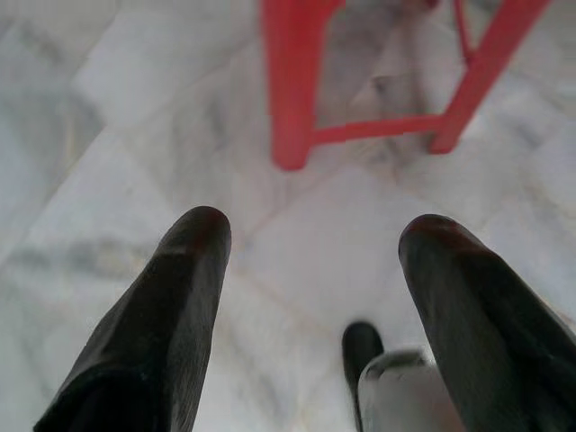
Quick one: depth of the spot at (202, 134)? Approx. 72.9 centimetres.
I need to know which is nearer the camera, the pale marble tiles at (135, 135) or the spot at (148, 269). The spot at (148, 269).
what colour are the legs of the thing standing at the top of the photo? the legs are red.
What is the direct line distance between the pale marble tiles at (135, 135) and the spot at (371, 305)? Approx. 56.6 centimetres.
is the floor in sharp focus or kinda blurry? kinda blurry
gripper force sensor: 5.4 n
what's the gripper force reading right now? 5.4 n
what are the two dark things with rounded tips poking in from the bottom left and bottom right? they look like the gripper's fingers.
Nearer to camera: the spot at (443, 252), or the spot at (371, 305)? The spot at (443, 252).
